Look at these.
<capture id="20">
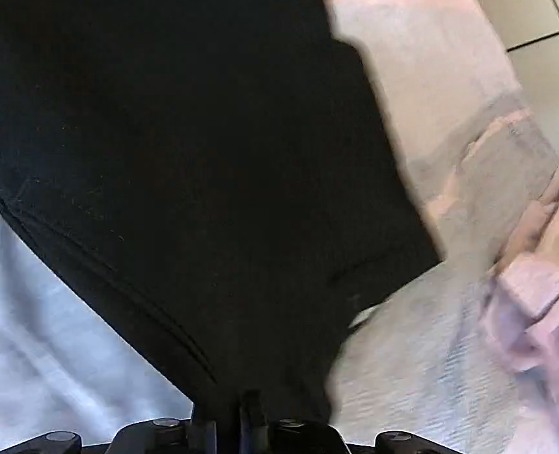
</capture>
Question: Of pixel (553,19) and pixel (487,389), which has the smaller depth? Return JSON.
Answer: {"estimate": "pixel (487,389)"}

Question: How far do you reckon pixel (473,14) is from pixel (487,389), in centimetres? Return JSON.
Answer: {"estimate_cm": 82.1}

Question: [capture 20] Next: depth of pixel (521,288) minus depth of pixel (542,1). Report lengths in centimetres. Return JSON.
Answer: {"estimate_cm": -97.1}

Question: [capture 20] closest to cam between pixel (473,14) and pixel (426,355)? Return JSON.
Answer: {"estimate": "pixel (426,355)"}

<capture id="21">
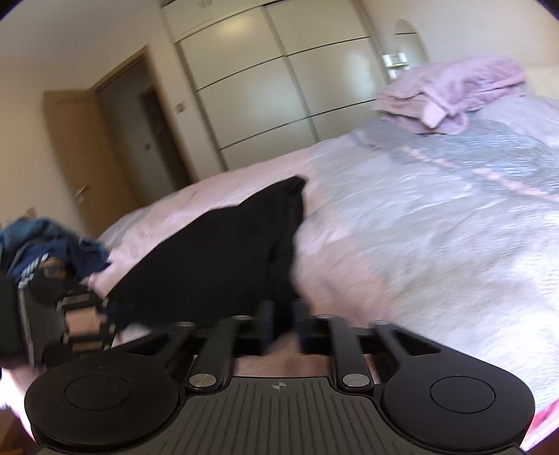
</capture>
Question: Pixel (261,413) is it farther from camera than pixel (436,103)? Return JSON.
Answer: {"estimate": false}

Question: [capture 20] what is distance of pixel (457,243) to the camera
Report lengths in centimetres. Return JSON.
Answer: {"estimate_cm": 58.6}

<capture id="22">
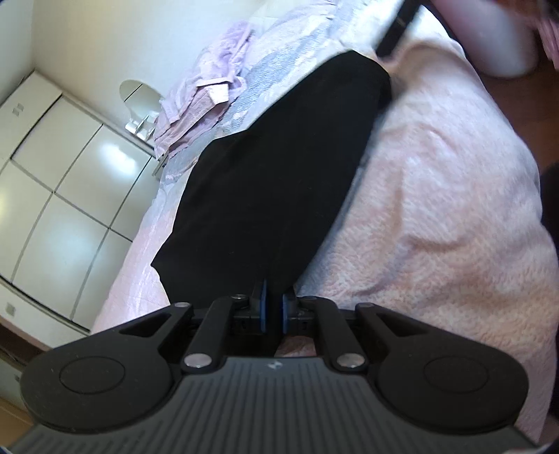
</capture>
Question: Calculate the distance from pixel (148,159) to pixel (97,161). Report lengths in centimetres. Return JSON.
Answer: {"estimate_cm": 45.2}

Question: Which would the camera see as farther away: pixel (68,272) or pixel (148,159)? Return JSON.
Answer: {"estimate": "pixel (148,159)"}

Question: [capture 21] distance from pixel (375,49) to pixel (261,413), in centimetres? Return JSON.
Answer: {"estimate_cm": 238.5}

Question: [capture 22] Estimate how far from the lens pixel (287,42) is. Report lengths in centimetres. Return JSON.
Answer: {"estimate_cm": 69.2}

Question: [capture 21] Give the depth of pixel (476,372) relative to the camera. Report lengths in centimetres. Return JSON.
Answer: {"estimate_cm": 4.8}

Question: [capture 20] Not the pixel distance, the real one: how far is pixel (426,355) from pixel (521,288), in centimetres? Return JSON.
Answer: {"estimate_cm": 23.6}

